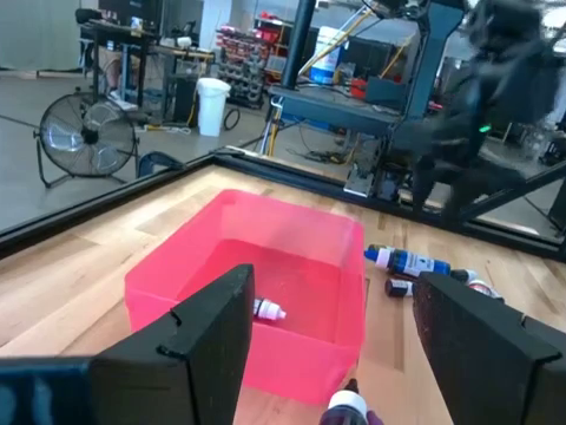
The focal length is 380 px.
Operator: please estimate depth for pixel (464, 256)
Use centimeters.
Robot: ~57.2 centimeters.
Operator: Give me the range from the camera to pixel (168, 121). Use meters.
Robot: ~3.264 meters.
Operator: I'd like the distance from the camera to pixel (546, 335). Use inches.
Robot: ~2.6 inches.
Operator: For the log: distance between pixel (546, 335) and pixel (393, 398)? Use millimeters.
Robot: ~270 millimeters.
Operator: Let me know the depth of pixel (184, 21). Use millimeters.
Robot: ~3524 millimeters.
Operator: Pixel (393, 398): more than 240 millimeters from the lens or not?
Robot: Yes.
